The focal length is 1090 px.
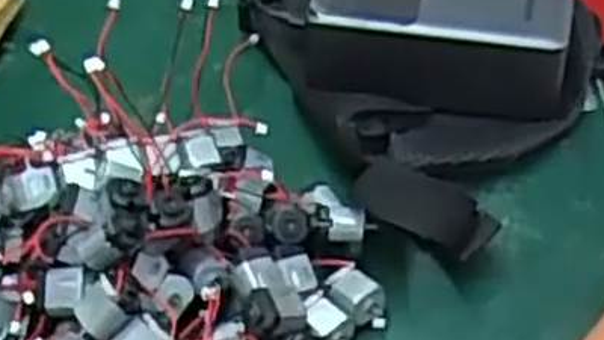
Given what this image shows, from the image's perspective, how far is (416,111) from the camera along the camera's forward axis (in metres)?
0.547

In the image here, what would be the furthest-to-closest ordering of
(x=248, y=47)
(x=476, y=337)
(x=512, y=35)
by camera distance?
(x=248, y=47), (x=512, y=35), (x=476, y=337)

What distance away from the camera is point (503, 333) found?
456 mm

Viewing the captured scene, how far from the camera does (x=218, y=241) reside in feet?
1.575

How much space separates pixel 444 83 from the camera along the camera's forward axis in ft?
1.790

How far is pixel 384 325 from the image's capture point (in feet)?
1.505

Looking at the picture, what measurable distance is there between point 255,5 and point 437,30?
12.1 centimetres

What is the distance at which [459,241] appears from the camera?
45.9cm

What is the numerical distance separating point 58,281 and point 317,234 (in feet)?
0.369

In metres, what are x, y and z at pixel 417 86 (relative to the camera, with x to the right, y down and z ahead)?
(0.059, -0.042, 0.550)

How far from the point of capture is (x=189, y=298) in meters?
0.451

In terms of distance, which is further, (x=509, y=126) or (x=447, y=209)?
(x=509, y=126)

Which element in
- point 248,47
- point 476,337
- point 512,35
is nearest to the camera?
point 476,337

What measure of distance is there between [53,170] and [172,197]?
0.211 feet

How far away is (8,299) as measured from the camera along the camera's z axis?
1.514ft

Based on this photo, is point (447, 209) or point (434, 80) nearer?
point (447, 209)

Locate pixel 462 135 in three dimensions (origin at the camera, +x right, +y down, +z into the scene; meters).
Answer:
(0.080, -0.017, 0.539)

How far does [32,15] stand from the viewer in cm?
66.7

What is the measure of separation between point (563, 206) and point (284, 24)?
185 millimetres

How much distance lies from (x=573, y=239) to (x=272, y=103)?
0.606ft

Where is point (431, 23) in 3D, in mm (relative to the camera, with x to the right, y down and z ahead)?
(63, -71, 529)

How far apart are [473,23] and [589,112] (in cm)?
8.2

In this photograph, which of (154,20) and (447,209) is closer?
(447,209)
